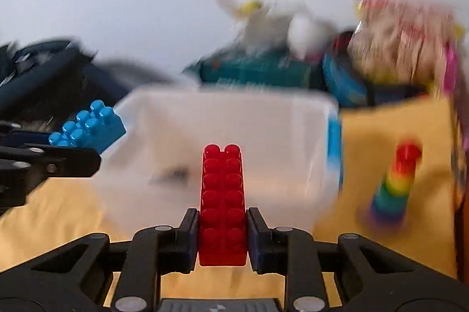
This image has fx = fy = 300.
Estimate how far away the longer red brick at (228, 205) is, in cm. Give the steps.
Physical size ≈ 1.9 cm
Opposite edges: (200, 205), (244, 206)
Size in the image = √((244 - 200)² + (206 - 205)²) = 44 px
Distance = focal length · physical size / size in the image = 300 · 1.9 / 44 = 13.0 cm
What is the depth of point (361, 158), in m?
0.41
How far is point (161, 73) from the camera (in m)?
1.02
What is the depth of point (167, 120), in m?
0.41
